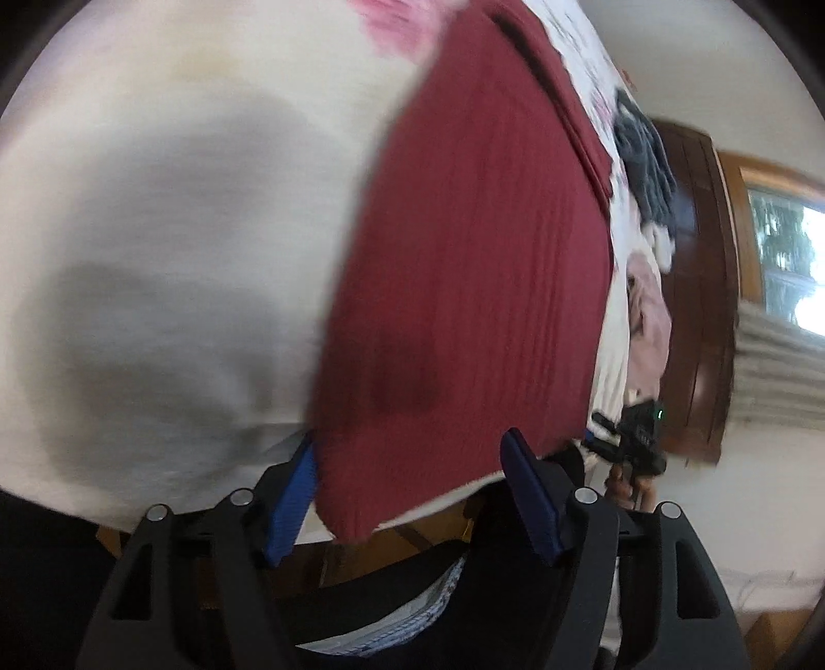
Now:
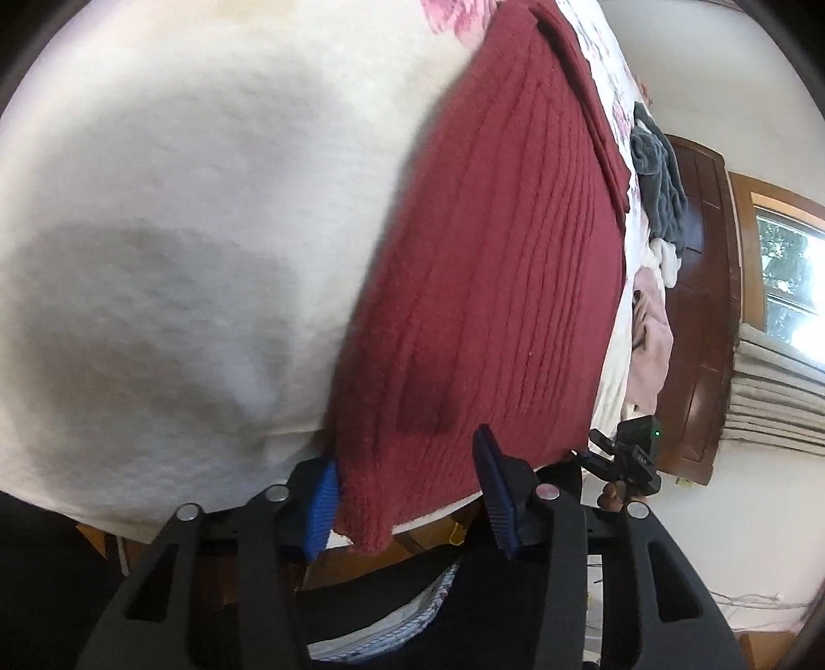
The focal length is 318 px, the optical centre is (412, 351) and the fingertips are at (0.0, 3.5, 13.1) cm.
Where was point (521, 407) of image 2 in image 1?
[505, 399]
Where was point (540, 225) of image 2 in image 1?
[509, 225]
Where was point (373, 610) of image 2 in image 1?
[381, 605]
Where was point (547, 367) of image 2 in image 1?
[531, 359]
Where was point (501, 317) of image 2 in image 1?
[474, 316]
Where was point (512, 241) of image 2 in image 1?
[479, 244]
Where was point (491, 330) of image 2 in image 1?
[464, 330]
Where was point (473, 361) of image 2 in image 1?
[443, 360]
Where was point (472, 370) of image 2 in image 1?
[443, 369]
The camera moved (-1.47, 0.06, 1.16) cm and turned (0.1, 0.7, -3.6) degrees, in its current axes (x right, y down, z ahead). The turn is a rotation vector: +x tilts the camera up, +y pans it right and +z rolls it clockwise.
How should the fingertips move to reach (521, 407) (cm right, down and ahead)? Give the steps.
In image 1: (505, 399)
Lens distortion: too large to triangulate
Depth by eye: about 19.4 cm
Right of the camera: about 7.1 cm
Down from the camera: about 3.6 cm
From the fingertips = (right, down, depth) - fingertips = (7.1, 3.6, 19.4) - (0.0, 3.5, 13.1) = (7.1, 0.1, 6.3) cm
Between the fingers? no
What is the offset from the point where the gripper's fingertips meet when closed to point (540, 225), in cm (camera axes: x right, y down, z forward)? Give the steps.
In image 1: (509, 225)
Lens distortion: too large to triangulate
Depth by eye: about 16.2 cm
Right of the camera: about 7.4 cm
Down from the camera: about -7.2 cm
From the fingertips = (right, down, depth) - fingertips = (7.4, -7.2, 16.2) - (0.0, 3.5, 13.1) = (7.4, -10.7, 3.1) cm
Between the fingers? no
